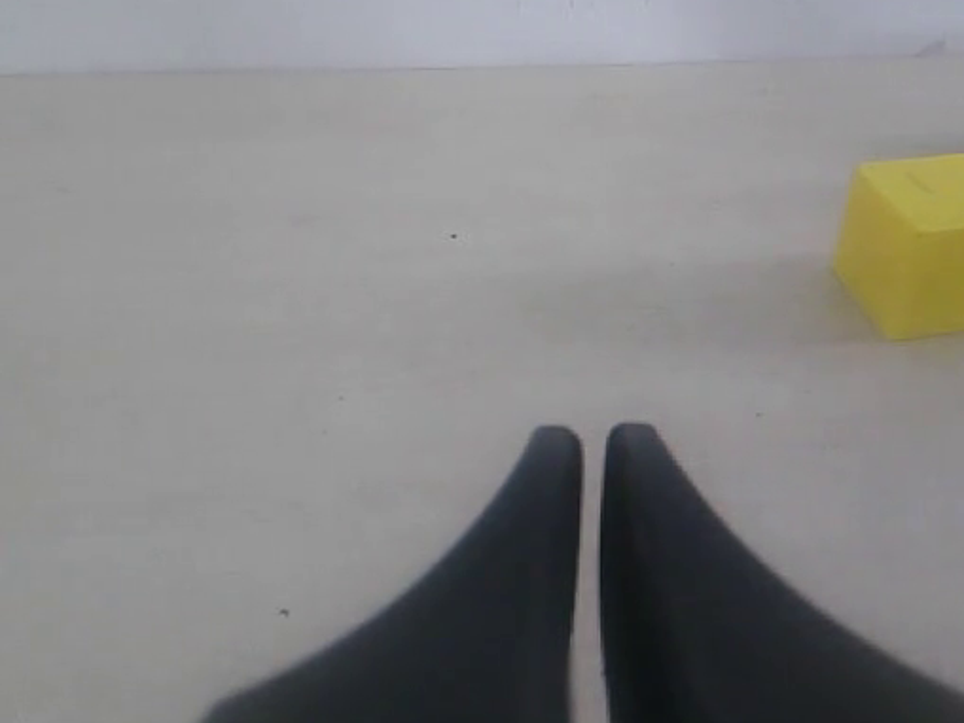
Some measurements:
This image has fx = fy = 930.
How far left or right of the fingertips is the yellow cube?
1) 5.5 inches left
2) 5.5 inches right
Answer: 2) 5.5 inches right
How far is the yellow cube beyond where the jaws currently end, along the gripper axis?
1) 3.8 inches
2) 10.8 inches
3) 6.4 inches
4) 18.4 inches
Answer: 2) 10.8 inches
